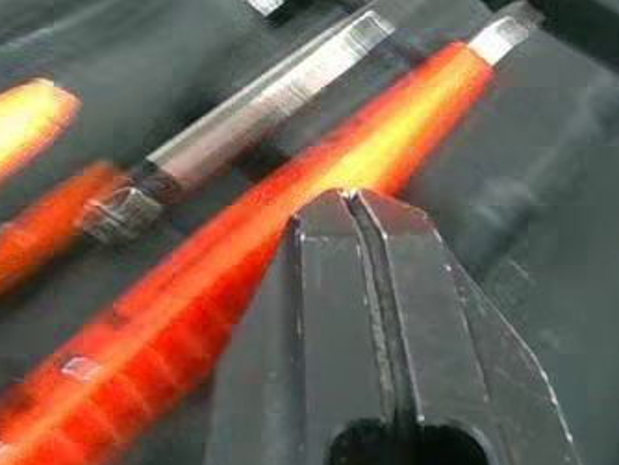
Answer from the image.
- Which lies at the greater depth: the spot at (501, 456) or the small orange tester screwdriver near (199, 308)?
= small orange tester screwdriver near (199, 308)
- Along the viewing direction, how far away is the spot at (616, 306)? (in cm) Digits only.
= 12.0
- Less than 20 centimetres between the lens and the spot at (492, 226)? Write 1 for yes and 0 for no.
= 1
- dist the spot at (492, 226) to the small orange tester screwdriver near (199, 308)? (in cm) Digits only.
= 4.6
